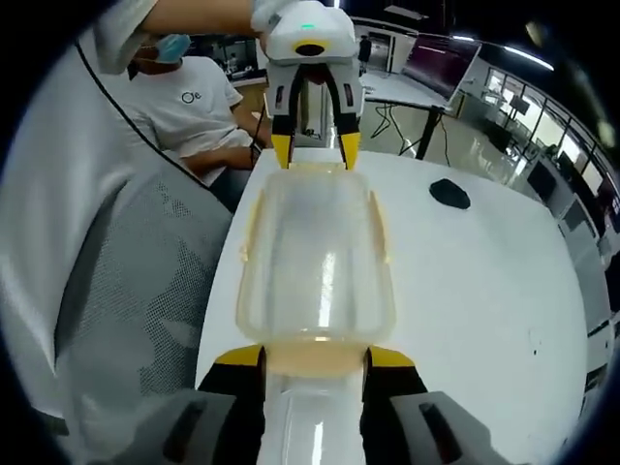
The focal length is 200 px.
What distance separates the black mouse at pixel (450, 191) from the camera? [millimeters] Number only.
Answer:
346
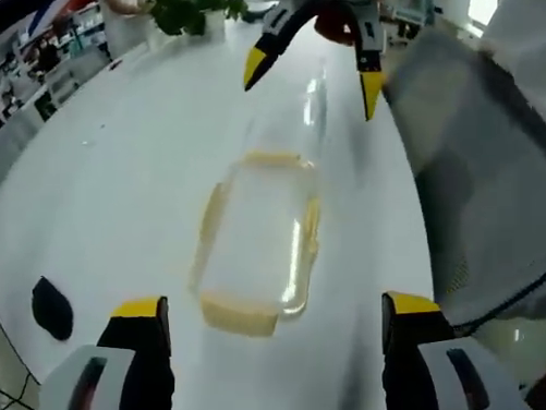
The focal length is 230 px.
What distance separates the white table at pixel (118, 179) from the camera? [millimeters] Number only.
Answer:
296
